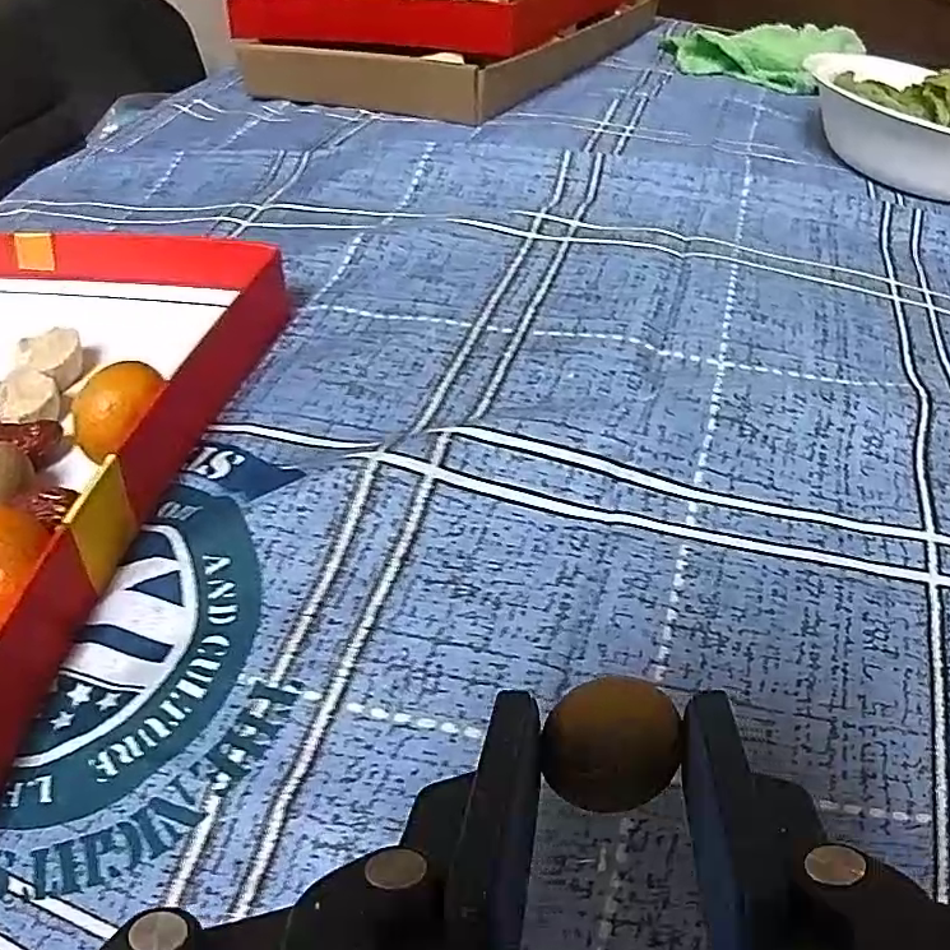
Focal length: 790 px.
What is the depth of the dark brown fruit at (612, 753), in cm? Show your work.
Actual size ≈ 2.1 cm
Endpoints: (612, 676), (612, 811)
Apparent size = 811 - 676 = 135 px
Distance = focal length × actual size / apparent size = 790 × 2.1 / 135 = 12.3 cm
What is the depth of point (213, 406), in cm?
22.9
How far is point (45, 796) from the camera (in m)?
0.14
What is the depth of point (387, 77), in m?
0.41
